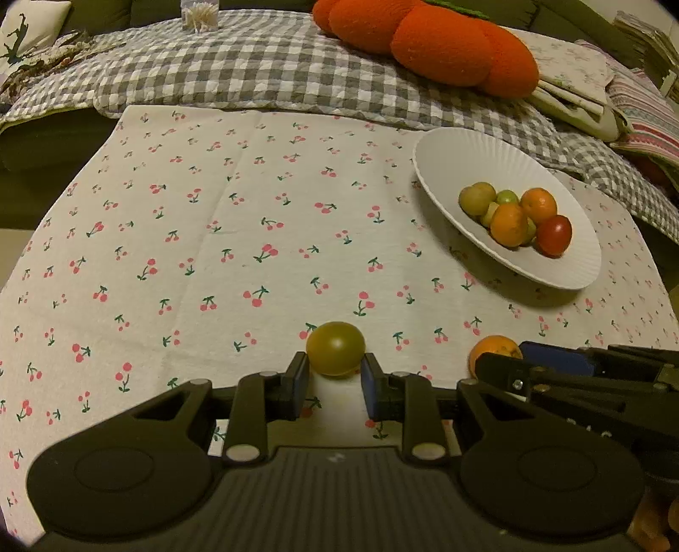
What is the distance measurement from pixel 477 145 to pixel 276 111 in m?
0.240

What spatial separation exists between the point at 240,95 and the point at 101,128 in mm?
230

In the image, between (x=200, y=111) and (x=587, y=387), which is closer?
(x=587, y=387)

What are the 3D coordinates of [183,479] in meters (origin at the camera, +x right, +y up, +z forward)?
(-0.029, -0.038, 0.048)

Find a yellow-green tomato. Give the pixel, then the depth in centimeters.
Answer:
[335,347], 15.2 centimeters

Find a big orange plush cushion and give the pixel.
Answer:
(424, 38)

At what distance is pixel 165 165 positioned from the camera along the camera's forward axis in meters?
0.265

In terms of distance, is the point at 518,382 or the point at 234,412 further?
the point at 518,382

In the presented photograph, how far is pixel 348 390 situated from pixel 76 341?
0.188 metres

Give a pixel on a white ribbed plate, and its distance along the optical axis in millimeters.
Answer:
(441, 170), 272 millimeters

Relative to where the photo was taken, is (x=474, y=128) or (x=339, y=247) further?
(x=474, y=128)

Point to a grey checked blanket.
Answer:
(254,67)

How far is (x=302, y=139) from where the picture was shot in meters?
0.317

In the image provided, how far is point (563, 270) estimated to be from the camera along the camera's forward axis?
0.224 metres

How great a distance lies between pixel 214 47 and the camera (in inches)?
12.24

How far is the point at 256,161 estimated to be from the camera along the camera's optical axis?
28.3 centimetres

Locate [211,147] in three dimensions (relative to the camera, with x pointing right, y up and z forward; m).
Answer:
(-0.128, 0.143, 0.288)

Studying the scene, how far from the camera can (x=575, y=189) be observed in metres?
0.353

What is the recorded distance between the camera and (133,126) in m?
0.292

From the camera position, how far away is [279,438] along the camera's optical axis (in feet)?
0.517

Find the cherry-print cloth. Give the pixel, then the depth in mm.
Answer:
[212, 234], 226 mm

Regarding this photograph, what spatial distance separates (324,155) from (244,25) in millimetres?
423
